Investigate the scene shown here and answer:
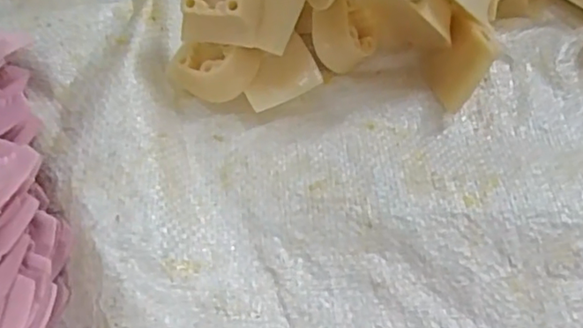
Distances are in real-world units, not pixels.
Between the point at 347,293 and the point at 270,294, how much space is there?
3.4cm

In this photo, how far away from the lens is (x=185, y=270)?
0.853 feet

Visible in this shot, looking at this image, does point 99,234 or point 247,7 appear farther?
point 247,7

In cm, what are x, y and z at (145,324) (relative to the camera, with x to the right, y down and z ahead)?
(-5.8, 6.4, 23.9)

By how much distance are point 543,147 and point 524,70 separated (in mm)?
50

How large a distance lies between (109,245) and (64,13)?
146 millimetres

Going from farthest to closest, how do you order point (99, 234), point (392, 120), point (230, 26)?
point (392, 120) → point (230, 26) → point (99, 234)

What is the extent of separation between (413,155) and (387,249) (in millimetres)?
52

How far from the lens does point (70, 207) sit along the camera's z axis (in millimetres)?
263

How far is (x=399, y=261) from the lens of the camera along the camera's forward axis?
271 mm

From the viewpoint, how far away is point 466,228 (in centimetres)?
27.5

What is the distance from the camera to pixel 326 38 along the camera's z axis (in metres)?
0.300

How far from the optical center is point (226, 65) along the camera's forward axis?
29.1 centimetres

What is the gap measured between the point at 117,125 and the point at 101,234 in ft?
0.177

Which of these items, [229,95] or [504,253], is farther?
[229,95]

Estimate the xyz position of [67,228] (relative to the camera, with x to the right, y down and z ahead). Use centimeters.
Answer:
(-9.9, 2.9, 26.0)

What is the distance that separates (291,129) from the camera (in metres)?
0.305

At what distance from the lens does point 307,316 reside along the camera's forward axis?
261 millimetres

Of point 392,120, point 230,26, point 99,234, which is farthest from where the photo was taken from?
point 392,120

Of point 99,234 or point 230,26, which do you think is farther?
point 230,26

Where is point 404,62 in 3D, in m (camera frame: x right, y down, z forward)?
(0.062, -0.056, 0.328)

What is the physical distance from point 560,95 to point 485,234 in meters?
0.098

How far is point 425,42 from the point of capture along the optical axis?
12.93 inches
